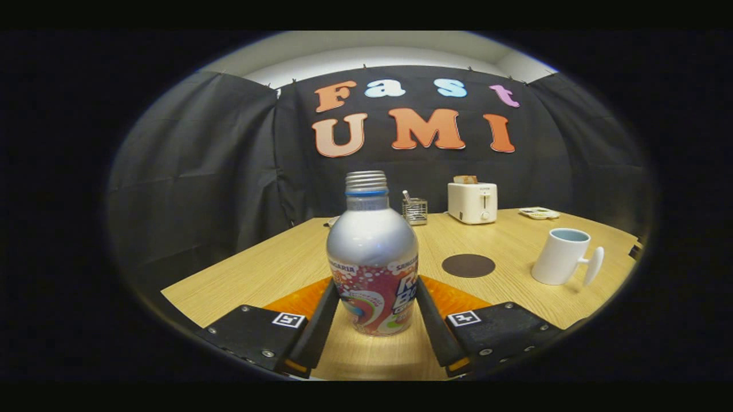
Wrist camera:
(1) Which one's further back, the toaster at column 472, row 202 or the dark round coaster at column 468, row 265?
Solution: Of the two, the toaster at column 472, row 202 and the dark round coaster at column 468, row 265, the farther is the toaster.
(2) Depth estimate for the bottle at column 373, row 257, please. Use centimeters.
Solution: Looking through the camera, the bottle at column 373, row 257 is about 10.5cm away.
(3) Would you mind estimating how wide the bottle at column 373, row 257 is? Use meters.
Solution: For the bottle at column 373, row 257, the width is 0.059m.
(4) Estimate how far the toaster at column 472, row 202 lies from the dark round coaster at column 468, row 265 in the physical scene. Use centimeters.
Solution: The direct distance between the dark round coaster at column 468, row 265 and the toaster at column 472, row 202 works out to 29.4cm.
